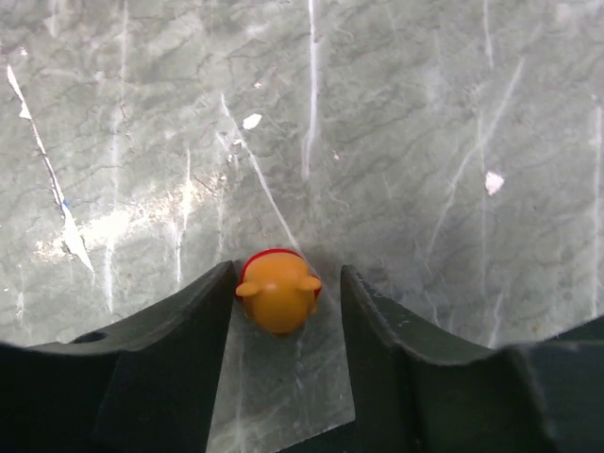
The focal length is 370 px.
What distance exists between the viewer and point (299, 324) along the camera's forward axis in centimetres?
11.7

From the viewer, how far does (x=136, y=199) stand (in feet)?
0.500

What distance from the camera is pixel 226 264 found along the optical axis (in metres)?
0.143

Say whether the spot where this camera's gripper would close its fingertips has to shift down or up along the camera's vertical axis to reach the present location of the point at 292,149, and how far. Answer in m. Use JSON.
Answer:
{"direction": "up", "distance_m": 0.051}

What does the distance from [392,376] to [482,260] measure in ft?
0.373

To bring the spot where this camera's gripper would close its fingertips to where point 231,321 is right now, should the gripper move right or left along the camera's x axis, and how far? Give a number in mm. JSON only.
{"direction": "left", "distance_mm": 23}

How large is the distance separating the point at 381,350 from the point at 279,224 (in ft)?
0.294

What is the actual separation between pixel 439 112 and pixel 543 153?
0.163ft

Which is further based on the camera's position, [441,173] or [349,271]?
[441,173]

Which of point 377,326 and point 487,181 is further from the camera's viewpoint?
point 487,181

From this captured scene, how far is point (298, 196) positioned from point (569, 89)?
12.8 cm

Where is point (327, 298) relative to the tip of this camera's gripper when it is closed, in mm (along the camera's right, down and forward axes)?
(17, 12, 7)

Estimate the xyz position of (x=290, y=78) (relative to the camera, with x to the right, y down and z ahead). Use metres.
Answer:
(-0.004, -0.063, 0.155)

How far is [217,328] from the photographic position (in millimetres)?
123

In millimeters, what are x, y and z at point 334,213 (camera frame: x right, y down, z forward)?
(14, -6, 156)

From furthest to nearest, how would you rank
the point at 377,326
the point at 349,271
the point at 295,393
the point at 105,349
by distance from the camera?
the point at 295,393 → the point at 349,271 → the point at 377,326 → the point at 105,349

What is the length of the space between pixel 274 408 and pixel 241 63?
0.478 ft

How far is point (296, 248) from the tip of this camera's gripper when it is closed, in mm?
12

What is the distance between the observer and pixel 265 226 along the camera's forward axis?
0.155 m

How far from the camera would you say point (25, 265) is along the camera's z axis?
0.151 m

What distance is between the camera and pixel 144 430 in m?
0.070

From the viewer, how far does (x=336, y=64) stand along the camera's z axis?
6.13 inches

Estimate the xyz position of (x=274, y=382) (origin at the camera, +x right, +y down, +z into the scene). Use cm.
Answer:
(-1.1, 6.5, 15.6)

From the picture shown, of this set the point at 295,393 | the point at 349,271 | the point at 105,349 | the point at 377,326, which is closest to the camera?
the point at 105,349

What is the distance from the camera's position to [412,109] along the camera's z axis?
6.19 inches

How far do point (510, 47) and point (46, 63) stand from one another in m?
0.196

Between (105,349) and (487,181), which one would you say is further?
(487,181)
